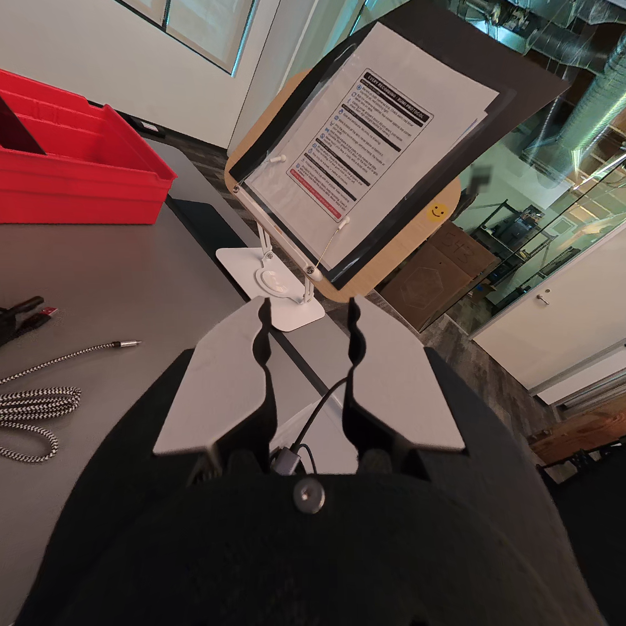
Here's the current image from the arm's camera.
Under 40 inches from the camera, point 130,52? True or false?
false

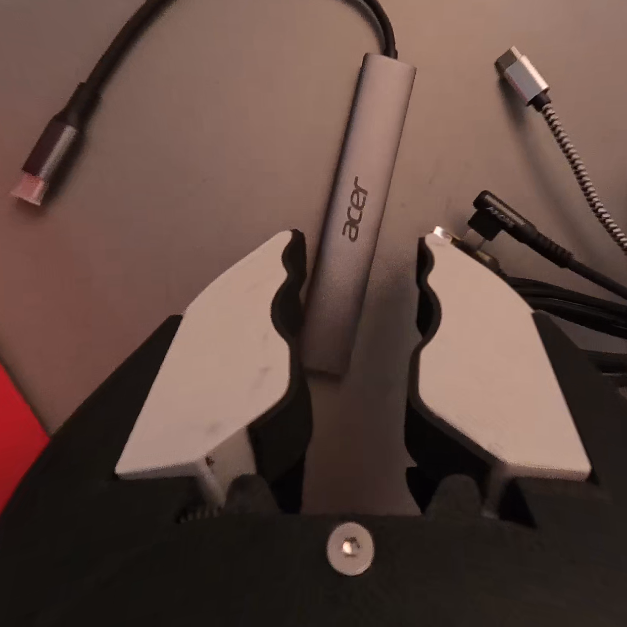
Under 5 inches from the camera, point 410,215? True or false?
false

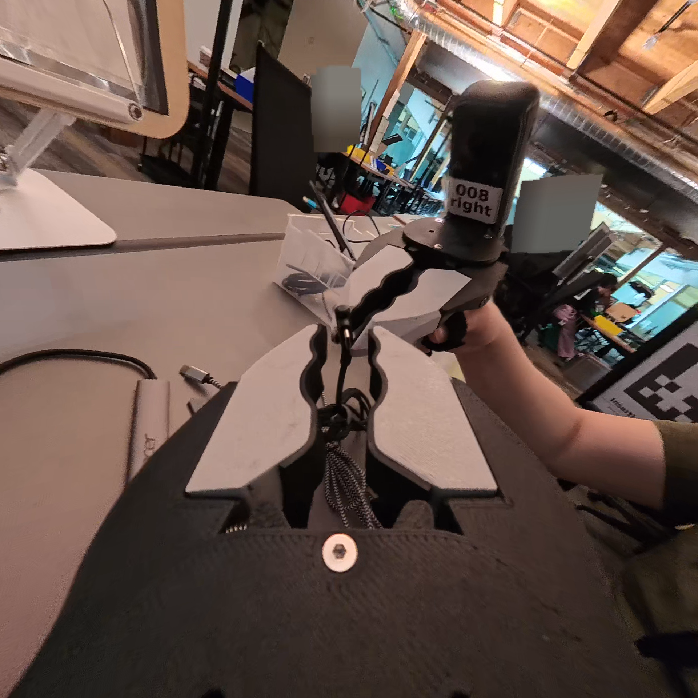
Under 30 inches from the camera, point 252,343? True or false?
true

